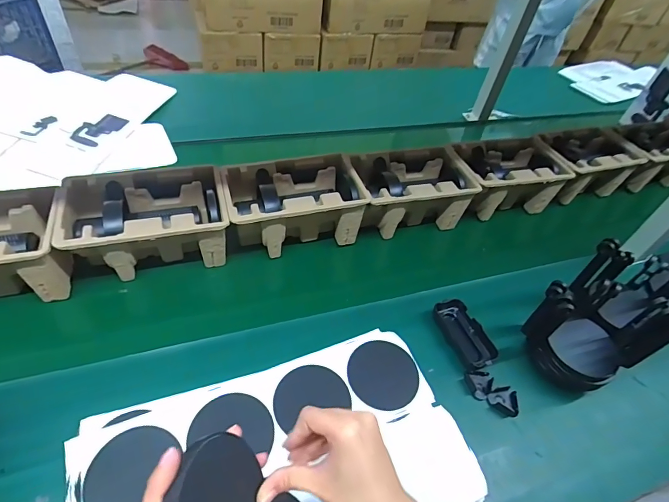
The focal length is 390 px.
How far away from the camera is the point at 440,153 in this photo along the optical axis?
0.772 meters

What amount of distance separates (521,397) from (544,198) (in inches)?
18.43

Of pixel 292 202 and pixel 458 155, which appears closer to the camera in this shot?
pixel 292 202

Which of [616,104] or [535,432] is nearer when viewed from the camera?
[535,432]

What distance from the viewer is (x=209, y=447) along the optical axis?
0.884 ft

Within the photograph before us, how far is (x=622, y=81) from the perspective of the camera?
57.97 inches

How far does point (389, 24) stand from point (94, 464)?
1996 mm

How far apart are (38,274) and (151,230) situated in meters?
0.159

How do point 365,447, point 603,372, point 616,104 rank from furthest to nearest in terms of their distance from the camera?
1. point 616,104
2. point 603,372
3. point 365,447

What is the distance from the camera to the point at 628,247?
86.8 cm

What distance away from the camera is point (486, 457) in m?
0.482

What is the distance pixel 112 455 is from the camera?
416 mm

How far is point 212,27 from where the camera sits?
1.640m

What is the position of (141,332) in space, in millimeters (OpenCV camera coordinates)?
(-327, 138, 660)

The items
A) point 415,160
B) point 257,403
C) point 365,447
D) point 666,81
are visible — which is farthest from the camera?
point 666,81

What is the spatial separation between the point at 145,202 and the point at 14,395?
31.2cm

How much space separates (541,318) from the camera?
56.8 centimetres

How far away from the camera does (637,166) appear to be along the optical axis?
0.870m

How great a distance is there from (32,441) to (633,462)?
748 millimetres

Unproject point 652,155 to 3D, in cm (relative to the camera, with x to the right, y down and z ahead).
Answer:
(72.2, -21.7, 88.6)

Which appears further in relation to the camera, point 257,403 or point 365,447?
point 257,403

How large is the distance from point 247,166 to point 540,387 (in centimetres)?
56.5

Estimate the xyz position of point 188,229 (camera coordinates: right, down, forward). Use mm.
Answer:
(-208, -30, 557)
